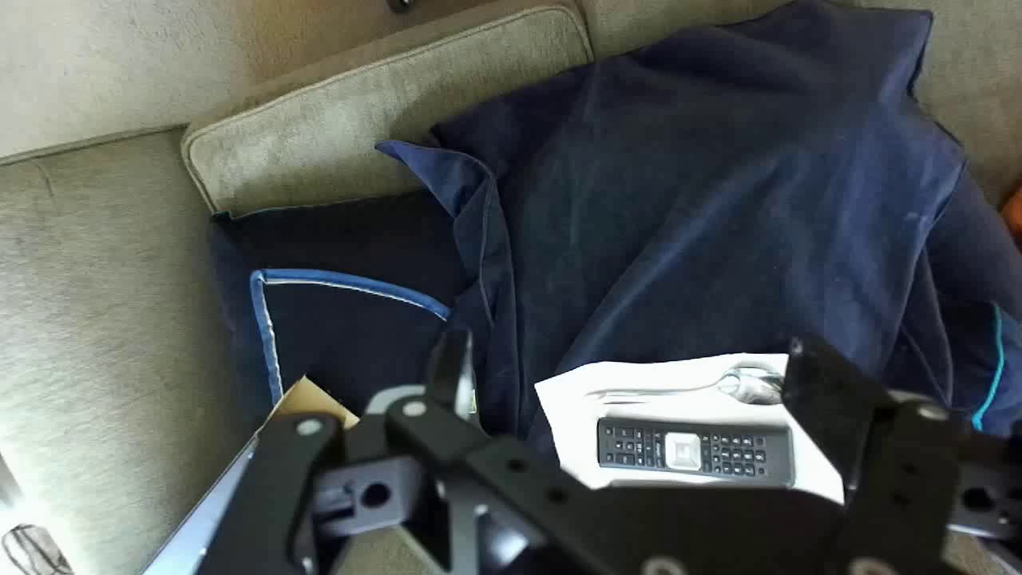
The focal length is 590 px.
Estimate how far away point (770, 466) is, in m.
0.529
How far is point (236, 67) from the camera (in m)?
1.247
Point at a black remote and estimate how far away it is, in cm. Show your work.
Location: (718, 450)
Opposite edges: (597, 444), (793, 457)
Size in pixels = sqrt((793 - 597)^2 + (457 - 444)^2) = 196 px
Real size: about 19.0 cm
Distance from the camera = focal length * real size / size in pixels = 590 * 19.0 / 196 = 57.2 cm
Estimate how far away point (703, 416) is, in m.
0.572
